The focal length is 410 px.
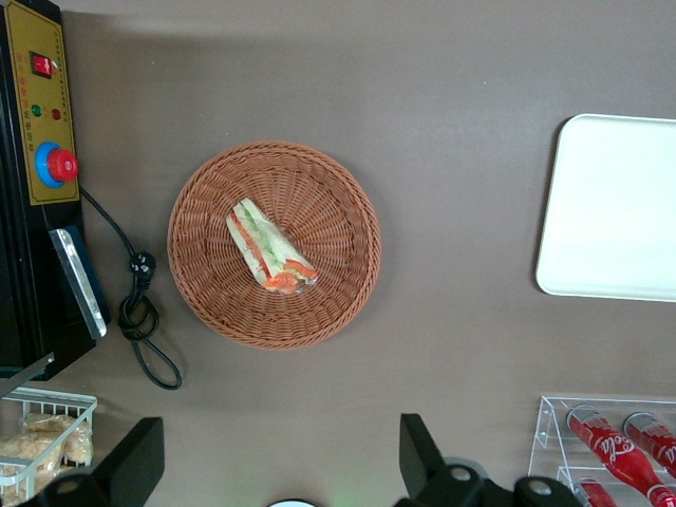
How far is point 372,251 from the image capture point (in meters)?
0.563

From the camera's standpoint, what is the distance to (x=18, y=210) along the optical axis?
476 millimetres

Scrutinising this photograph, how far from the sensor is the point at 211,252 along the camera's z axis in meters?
0.610

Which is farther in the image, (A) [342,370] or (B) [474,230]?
(A) [342,370]

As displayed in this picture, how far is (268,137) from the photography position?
58.4 cm

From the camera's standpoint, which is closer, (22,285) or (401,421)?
(401,421)

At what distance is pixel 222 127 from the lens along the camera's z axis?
581 millimetres

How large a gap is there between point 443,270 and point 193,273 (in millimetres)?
370

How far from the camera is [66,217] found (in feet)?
1.840

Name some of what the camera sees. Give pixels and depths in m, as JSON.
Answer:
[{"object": "wicker basket", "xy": [338, 202], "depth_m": 0.588}, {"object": "sandwich", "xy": [269, 248], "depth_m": 0.519}]

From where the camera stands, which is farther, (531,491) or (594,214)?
(594,214)

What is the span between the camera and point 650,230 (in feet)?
1.996

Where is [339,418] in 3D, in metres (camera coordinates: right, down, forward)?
(-0.002, 0.265, 0.676)

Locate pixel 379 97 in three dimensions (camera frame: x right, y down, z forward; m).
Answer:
(0.054, -0.225, 0.572)

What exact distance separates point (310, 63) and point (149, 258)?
0.361m

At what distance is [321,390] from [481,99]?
50.2cm

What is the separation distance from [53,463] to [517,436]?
0.719 meters

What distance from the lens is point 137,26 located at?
554mm
